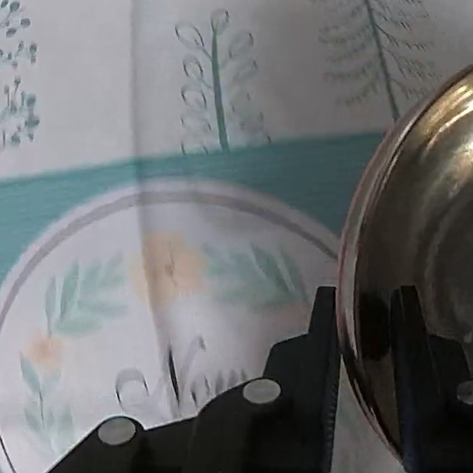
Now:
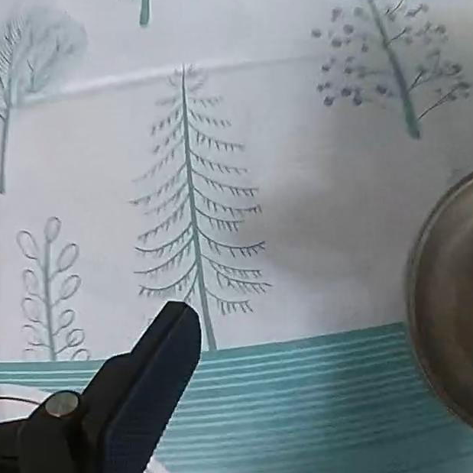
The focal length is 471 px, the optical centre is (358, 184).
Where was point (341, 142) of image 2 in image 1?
out of view
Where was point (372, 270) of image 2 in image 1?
out of view
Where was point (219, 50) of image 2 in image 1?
out of view
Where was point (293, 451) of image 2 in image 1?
out of view
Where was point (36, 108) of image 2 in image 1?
out of view
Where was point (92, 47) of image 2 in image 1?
out of view
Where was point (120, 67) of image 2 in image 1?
out of view
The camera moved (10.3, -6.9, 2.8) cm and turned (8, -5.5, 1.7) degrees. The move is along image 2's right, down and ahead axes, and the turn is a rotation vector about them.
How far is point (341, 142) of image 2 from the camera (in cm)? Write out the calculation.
Match in image 1: out of view, so can't triangulate
Depth by eye ≈ 23.3 cm
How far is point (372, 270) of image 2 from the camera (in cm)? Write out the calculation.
Match in image 1: out of view, so can't triangulate
Depth by eye ≈ 21.2 cm
